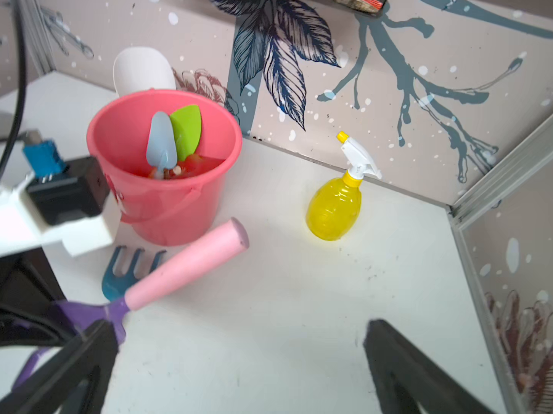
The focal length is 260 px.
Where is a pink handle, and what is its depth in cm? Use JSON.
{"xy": [225, 241], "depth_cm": 18.3}
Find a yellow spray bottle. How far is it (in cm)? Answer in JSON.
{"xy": [335, 205], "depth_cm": 45.5}
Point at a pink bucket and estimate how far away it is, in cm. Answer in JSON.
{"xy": [169, 210], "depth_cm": 32.3}
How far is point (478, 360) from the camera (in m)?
0.408
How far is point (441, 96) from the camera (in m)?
0.552
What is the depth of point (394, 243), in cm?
53.5
